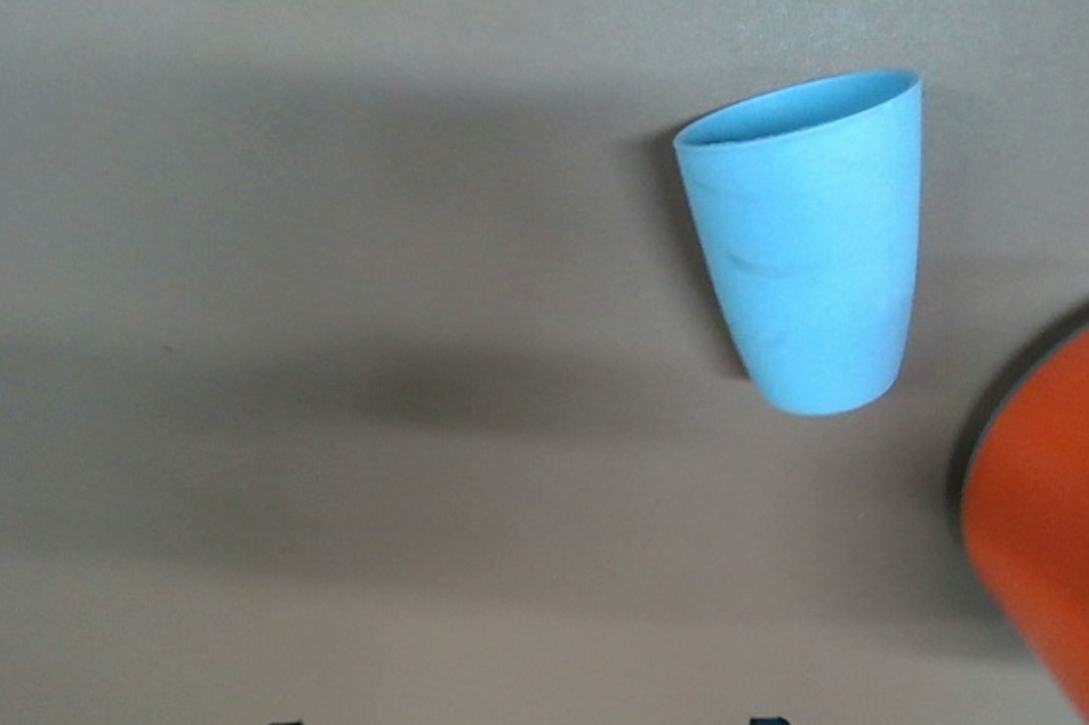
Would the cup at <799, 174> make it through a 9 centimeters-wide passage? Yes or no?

Yes.

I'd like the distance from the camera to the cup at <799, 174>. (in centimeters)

The depth is 22.0 centimeters.

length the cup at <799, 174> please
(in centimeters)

I'd put the cup at <799, 174> at 11.6 centimeters.

